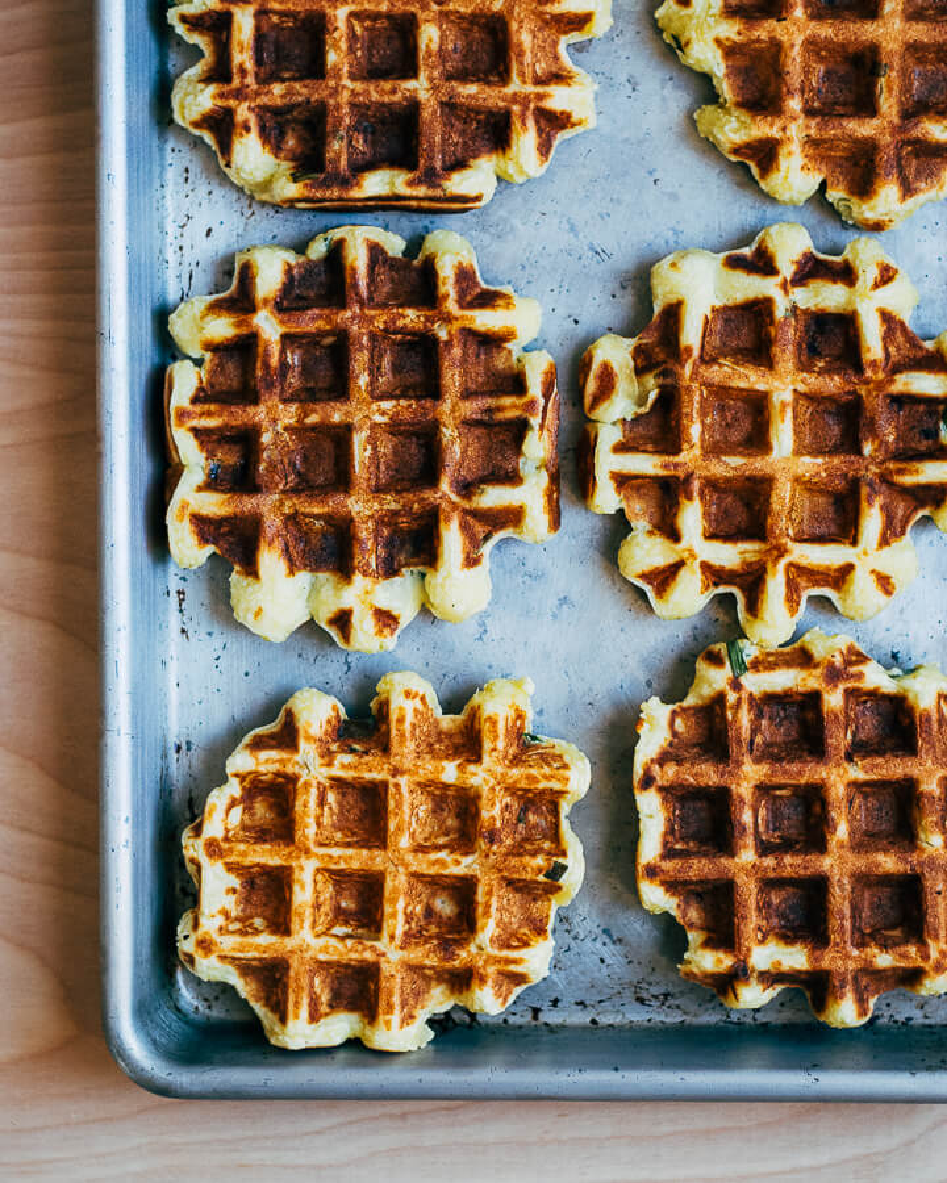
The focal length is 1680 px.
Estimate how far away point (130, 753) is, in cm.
39.6
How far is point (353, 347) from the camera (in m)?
0.40
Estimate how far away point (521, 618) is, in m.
0.42
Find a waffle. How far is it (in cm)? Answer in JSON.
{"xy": [359, 433], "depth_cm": 40.1}
